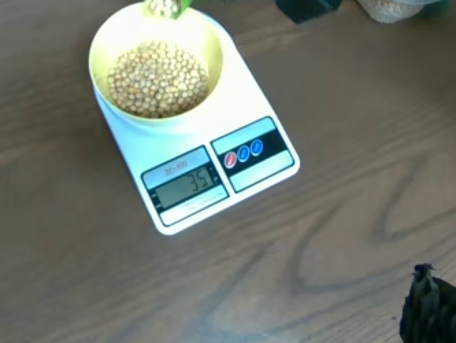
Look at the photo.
[request] Compared with 40 cm, is the scale near (204, 158) narrower? Return JSON.
[reply] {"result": true}
[request] Given that the scale near (204, 158) won't move, must the yellow bowl near (132, 28) go left or right to reach it? Return JSON.
[reply] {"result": "right"}
[request] is the yellow bowl near (132, 28) down or up from the scale near (204, 158) in the photo? one word answer
Return JSON.
[reply] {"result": "up"}
